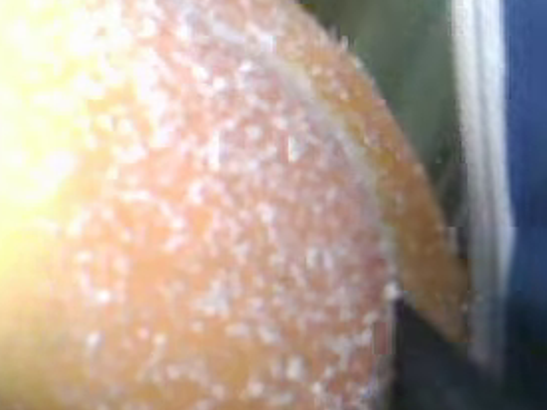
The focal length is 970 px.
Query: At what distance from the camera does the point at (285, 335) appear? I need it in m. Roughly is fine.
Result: Depth: 0.09 meters.
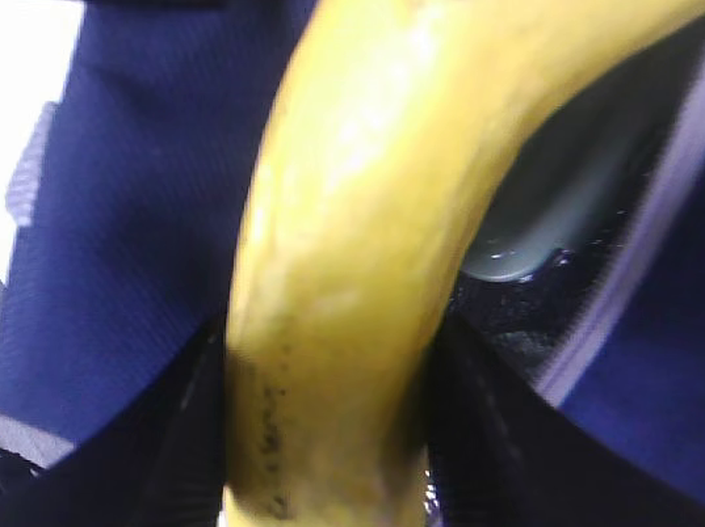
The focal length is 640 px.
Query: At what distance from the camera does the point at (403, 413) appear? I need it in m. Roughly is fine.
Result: Depth: 0.10 meters.
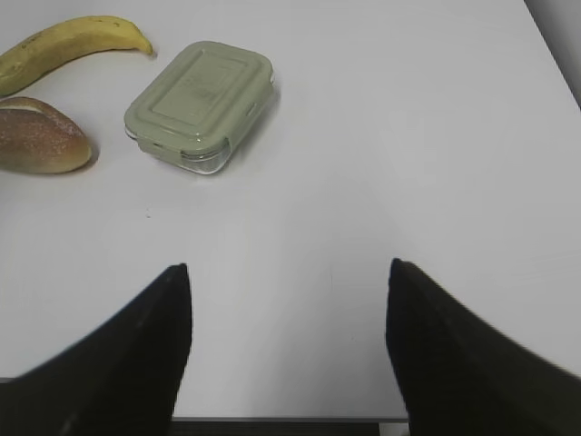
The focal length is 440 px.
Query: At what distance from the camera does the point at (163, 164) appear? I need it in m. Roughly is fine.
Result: Depth: 0.45 meters.
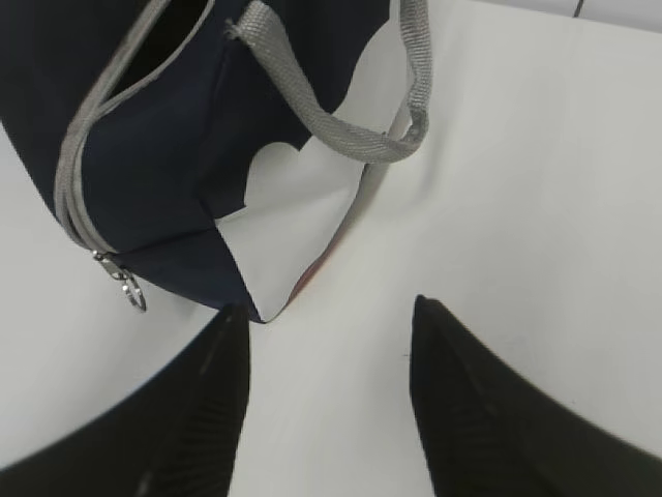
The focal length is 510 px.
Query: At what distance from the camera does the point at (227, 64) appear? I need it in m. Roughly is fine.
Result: Depth: 0.19 meters.
